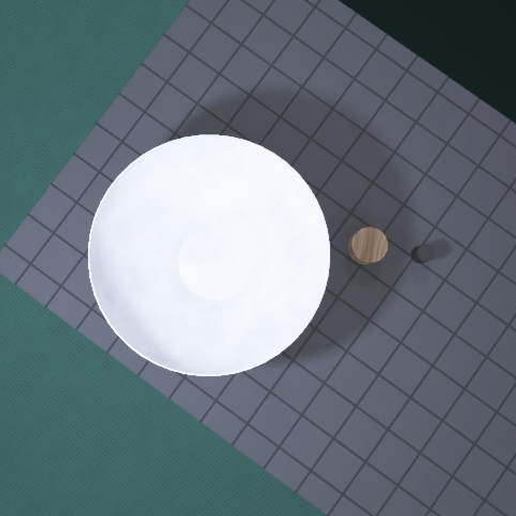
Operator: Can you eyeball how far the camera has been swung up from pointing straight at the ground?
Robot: 4 deg.
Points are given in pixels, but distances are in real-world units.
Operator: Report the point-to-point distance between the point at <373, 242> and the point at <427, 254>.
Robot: 2.6 inches.
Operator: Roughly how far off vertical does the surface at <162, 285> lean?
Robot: 40 deg.
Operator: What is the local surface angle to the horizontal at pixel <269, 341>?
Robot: 67 deg.
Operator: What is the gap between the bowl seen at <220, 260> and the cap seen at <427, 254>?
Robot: 5.8 inches.
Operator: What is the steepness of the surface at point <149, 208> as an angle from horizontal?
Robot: 57 deg.
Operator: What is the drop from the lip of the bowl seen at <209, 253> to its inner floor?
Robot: 5.3 inches.
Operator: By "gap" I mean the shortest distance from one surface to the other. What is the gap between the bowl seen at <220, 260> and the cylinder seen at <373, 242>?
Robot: 3.0 inches.
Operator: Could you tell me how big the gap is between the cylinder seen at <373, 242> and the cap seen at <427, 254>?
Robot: 1.4 inches.
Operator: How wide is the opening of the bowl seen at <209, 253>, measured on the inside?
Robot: 9.8 inches.
